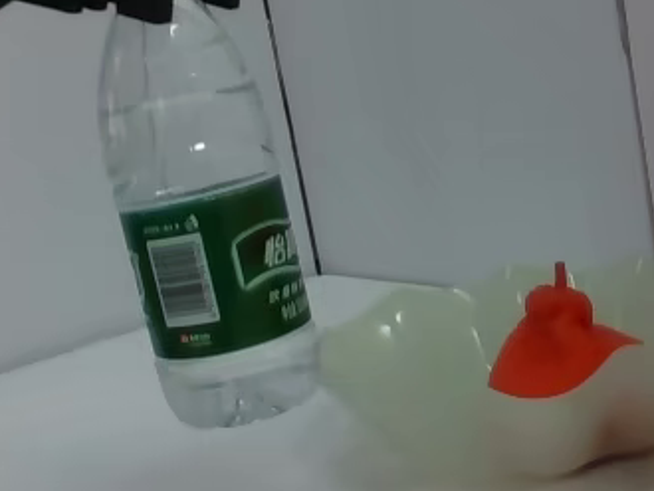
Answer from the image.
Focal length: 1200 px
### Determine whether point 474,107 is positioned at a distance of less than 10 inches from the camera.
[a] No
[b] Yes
a

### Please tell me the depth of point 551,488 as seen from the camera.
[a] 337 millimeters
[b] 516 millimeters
b

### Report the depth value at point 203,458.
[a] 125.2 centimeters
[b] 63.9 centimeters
b

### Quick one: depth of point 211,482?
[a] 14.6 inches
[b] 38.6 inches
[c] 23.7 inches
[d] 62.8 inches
c

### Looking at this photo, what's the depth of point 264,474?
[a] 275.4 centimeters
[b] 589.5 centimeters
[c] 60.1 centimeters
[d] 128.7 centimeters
c

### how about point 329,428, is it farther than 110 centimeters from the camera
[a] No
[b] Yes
a

